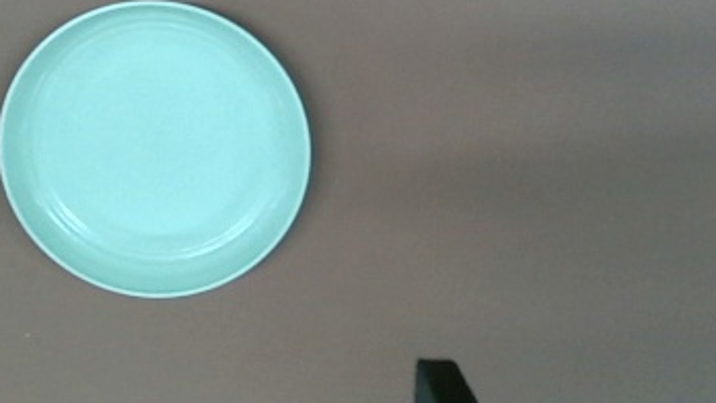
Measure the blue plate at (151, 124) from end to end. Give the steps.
Real size ≈ 19.8 cm
Opposite edges: (46, 41), (262, 257)
Size in pixels = √((262 - 46)² + (257 - 41)²) = 305 px
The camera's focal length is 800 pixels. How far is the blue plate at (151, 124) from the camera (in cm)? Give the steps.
Distance = focal length × real size / size in pixels = 800 × 19.8 / 305 = 51.9 cm
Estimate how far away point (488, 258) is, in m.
0.544
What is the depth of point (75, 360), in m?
0.571
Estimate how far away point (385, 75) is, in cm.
51.6
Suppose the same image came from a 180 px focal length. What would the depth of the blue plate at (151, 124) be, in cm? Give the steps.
Distance = focal length × real size / size in pixels = 180 × 19.8 / 305 = 11.7 cm
